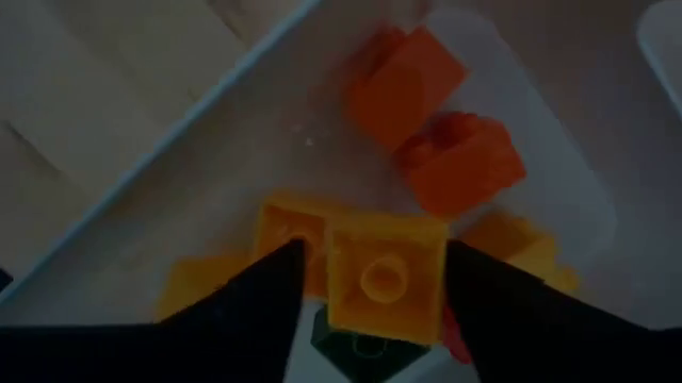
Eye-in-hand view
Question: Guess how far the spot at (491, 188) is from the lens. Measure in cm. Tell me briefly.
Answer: The distance from the camera to the spot at (491, 188) is 10.7 cm.

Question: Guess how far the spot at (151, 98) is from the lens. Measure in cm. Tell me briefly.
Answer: The distance from the camera to the spot at (151, 98) is 13.2 cm.

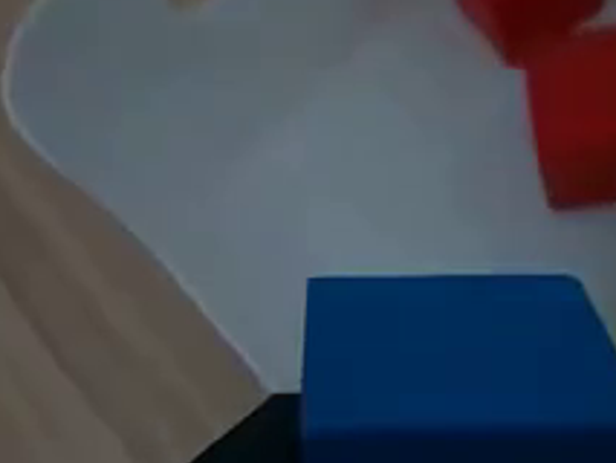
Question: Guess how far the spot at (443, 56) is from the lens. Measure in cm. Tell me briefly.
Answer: The distance from the camera to the spot at (443, 56) is 24.5 cm.

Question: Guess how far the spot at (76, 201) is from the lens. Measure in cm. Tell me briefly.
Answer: The distance from the camera to the spot at (76, 201) is 28.6 cm.

